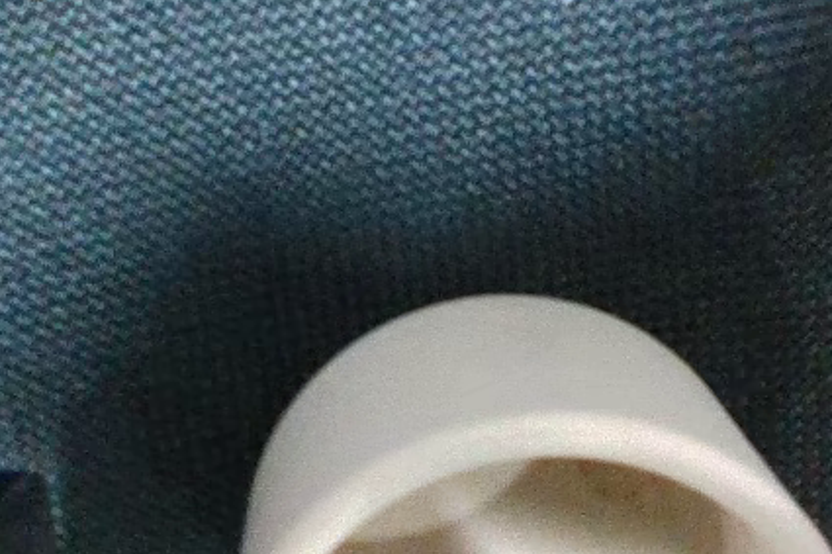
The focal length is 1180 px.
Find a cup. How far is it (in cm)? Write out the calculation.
Position in the image: (419, 410)
Edge pixels: (249, 508), (799, 508)
Apparent span = 799 - 249 = 550 px
Physical span ≈ 4.9 cm
Depth = focal length · physical span / apparent span = 1180 · 4.9 / 550 = 10.5 cm
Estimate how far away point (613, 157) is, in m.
0.13
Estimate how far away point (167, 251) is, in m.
0.13
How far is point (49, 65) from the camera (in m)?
0.12
